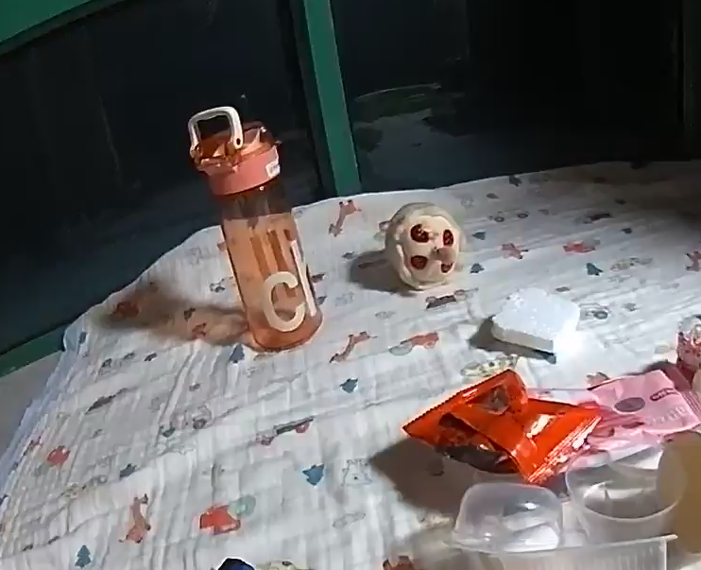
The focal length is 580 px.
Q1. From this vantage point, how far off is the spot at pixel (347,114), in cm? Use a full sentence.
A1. The spot at pixel (347,114) has a depth from the camera of 74.6 centimeters.

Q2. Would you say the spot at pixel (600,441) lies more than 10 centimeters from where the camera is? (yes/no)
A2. Yes.

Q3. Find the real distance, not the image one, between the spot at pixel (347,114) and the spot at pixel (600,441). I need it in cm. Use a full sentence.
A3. Between the spot at pixel (347,114) and the spot at pixel (600,441), the distance is 56.4 centimeters.

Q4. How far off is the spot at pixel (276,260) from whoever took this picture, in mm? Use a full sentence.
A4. The estimated depth of the spot at pixel (276,260) from the camera is 536 millimeters.

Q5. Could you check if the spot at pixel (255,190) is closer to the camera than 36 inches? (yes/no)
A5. Yes.

